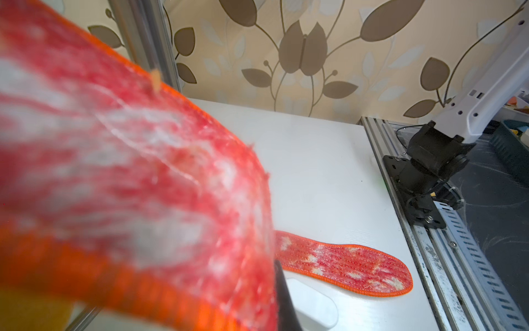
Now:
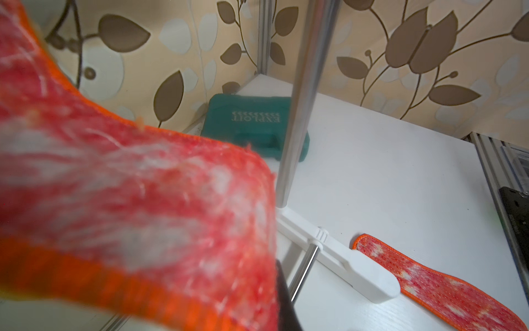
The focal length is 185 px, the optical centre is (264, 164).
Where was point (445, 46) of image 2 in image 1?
[322, 51]
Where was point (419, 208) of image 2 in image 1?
[323, 191]
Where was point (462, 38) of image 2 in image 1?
[331, 43]
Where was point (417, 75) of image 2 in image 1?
[310, 77]
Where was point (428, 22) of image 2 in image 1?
[303, 32]
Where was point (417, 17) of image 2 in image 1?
[294, 29]
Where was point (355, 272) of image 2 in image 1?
hidden
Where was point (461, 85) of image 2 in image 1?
[343, 81]
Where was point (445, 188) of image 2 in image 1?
[343, 168]
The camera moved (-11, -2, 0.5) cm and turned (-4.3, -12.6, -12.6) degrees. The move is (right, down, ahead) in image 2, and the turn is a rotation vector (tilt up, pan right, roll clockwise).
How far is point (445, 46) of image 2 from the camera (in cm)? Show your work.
In image 1: (322, 51)
Lens distortion: small, but non-square pixels can throw off triangulation
Depth by eye ≈ 48.7 cm
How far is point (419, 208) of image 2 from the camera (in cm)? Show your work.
In image 1: (323, 191)
Lens distortion: small
Without the rotation = (323, 191) rotated by (4.3, 12.6, 12.6) degrees = (364, 197)
Parallax in x = 364 - 419 = -55 px
Pixels from centre = 364 - 264 = 100 px
Depth = (focal length · move right - pixels from centre · move ahead) / parallax = (185 · (-11) - 100 · 0.5) / (-55) = (-2035 - 50) / (-55) = -2085 / (-55) = 37.9 cm
